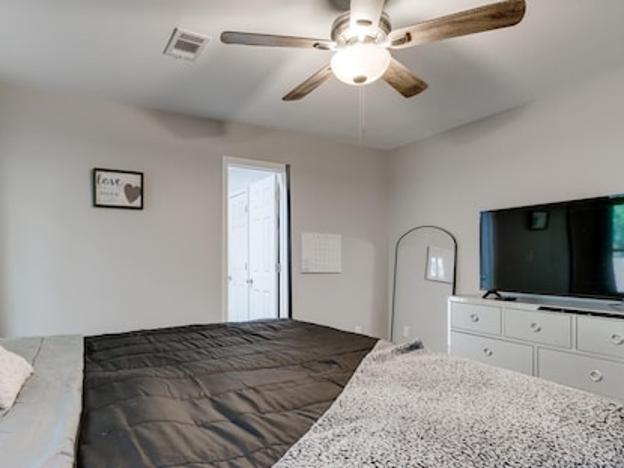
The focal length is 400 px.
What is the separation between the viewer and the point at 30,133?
278 centimetres

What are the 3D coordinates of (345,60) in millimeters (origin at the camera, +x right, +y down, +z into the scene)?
(131, -753, 1816)

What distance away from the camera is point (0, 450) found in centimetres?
75

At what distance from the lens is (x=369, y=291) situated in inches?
177

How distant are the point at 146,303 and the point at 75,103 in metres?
1.67

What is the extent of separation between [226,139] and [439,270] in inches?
95.5

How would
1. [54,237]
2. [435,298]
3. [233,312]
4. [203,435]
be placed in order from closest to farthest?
1. [203,435]
2. [54,237]
3. [435,298]
4. [233,312]

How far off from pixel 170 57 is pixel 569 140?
2.91 meters

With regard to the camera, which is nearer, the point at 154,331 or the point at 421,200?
the point at 154,331

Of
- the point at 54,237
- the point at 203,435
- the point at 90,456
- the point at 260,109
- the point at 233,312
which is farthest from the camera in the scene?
the point at 233,312

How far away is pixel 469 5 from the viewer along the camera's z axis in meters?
2.12

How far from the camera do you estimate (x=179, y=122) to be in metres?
3.41

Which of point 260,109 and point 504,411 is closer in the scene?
point 504,411

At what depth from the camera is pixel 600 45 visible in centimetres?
261

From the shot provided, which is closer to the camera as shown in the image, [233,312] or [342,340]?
[342,340]

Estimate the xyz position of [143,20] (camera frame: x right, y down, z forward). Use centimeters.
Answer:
(-91, -113, 209)

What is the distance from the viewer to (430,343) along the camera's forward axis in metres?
4.13

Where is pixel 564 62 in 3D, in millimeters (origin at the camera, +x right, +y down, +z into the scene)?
(1577, -1076, 2788)

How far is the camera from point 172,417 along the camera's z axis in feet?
3.39

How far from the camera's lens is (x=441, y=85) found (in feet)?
9.98

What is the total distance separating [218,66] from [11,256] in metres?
2.01

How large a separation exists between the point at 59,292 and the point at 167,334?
1316 mm

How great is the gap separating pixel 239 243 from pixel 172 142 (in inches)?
71.5
